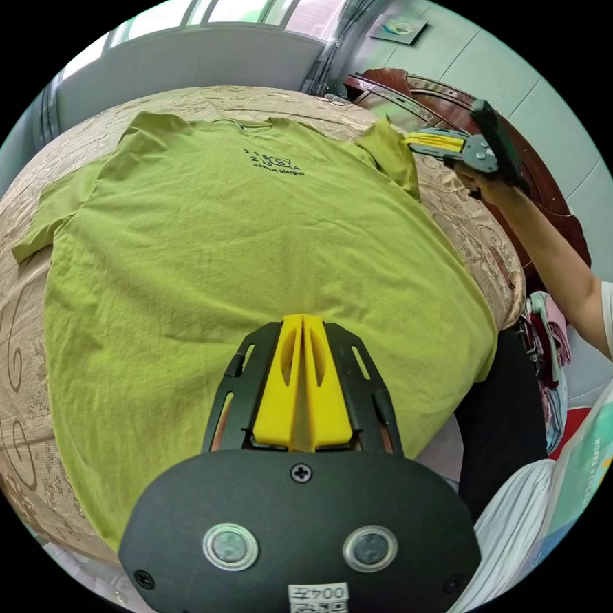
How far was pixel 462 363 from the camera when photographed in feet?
0.862

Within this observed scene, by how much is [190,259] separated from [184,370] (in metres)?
0.130

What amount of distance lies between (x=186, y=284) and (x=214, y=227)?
94 millimetres

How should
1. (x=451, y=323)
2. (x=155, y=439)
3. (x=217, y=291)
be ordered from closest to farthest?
(x=155, y=439), (x=217, y=291), (x=451, y=323)

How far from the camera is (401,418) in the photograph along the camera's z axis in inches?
7.71

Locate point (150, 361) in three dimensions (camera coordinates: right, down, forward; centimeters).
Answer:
(-15.3, 5.1, 14.6)

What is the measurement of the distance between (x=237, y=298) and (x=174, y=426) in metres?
0.146

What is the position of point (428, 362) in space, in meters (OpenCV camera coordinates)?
(0.176, 0.077, 0.238)

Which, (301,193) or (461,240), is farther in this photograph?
(461,240)

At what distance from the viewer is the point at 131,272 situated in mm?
173

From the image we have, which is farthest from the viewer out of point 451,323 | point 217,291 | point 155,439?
point 451,323

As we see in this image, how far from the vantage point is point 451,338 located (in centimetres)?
27.4

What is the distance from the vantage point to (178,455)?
0.119 m

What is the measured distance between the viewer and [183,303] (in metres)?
0.181

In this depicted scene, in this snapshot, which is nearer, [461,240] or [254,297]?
[254,297]

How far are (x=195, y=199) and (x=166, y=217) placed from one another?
0.055 meters

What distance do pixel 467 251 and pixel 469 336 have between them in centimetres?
43.8

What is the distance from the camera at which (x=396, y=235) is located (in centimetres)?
35.7

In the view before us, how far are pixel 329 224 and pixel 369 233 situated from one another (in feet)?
0.263

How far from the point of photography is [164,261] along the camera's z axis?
0.192 metres

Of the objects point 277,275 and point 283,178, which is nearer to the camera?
point 277,275

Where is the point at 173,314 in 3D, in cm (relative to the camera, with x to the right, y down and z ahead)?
(-13.9, 0.6, 17.3)

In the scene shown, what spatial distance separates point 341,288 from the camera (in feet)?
0.820
